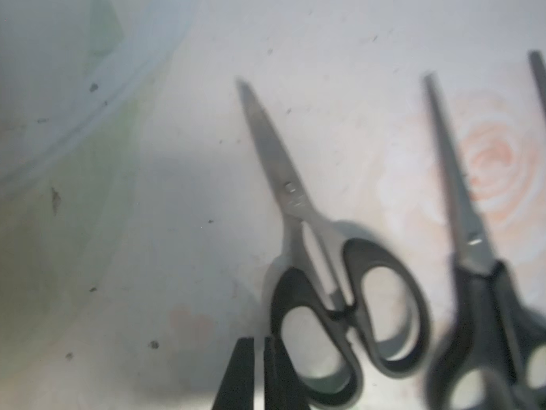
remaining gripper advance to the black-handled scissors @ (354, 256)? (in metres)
around 0.015m

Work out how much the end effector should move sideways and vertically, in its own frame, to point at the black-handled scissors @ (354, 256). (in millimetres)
right 36mm; up 22mm

